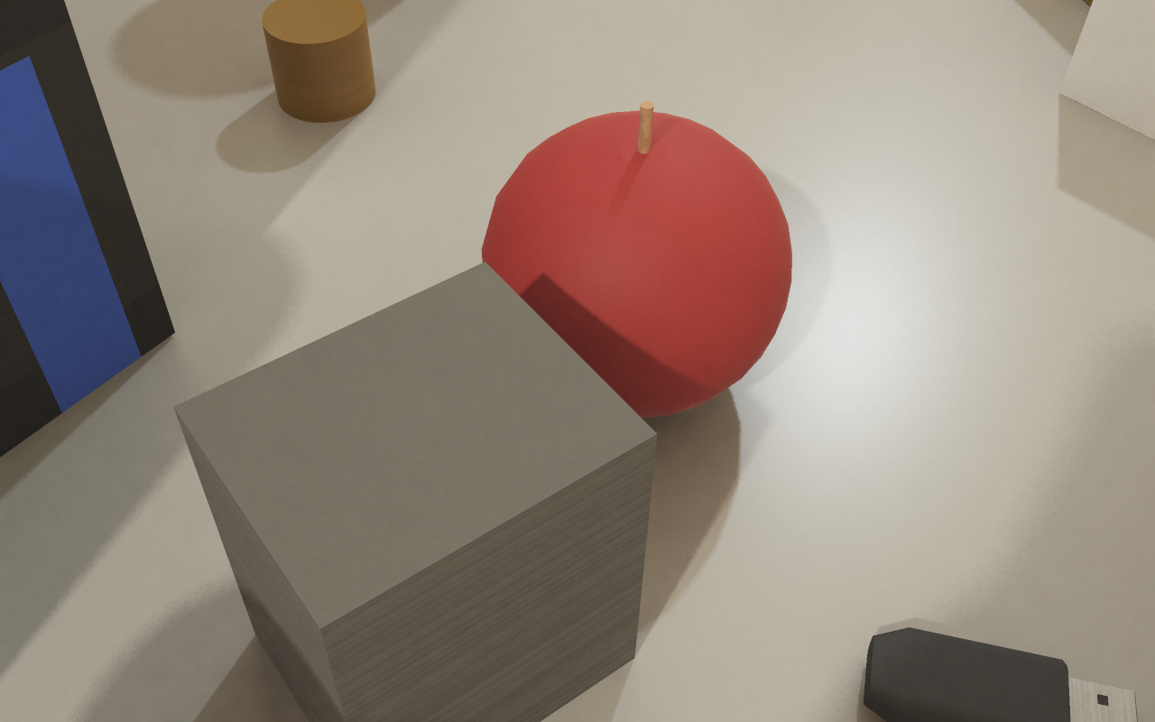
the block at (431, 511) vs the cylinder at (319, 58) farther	the cylinder
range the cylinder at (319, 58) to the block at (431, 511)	189 mm
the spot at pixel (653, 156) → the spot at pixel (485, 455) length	81 mm
